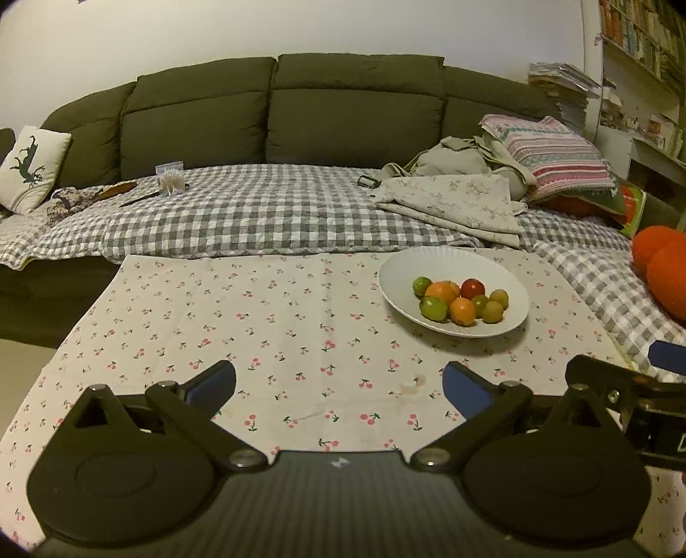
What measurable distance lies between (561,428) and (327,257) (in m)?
0.483

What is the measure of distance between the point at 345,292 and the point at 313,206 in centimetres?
21.3

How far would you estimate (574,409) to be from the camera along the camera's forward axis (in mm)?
69

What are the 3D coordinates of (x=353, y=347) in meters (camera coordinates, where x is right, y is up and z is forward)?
(0.018, -0.068, 0.365)

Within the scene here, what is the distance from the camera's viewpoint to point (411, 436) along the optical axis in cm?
26.4

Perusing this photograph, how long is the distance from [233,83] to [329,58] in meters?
0.352

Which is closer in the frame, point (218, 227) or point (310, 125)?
point (218, 227)

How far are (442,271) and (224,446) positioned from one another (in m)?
0.456

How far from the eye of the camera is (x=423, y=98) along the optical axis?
2.952ft

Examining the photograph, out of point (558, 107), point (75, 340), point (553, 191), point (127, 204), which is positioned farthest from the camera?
point (558, 107)

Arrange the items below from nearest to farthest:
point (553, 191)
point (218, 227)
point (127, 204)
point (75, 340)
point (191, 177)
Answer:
1. point (75, 340)
2. point (218, 227)
3. point (553, 191)
4. point (127, 204)
5. point (191, 177)

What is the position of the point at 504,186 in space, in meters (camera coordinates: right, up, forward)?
(0.384, 0.234, 0.641)

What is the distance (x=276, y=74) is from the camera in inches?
36.97

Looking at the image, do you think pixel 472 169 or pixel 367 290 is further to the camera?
pixel 472 169

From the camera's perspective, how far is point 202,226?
21.15 inches

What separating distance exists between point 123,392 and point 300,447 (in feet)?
0.689

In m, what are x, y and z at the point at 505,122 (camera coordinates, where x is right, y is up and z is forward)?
(0.472, 0.471, 0.726)

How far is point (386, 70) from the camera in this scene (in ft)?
2.927

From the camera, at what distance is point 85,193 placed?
78.1cm

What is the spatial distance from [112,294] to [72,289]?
25.4 centimetres

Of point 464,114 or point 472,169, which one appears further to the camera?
point 464,114

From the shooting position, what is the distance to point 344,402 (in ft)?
0.977

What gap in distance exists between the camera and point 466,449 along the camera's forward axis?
0.062 m
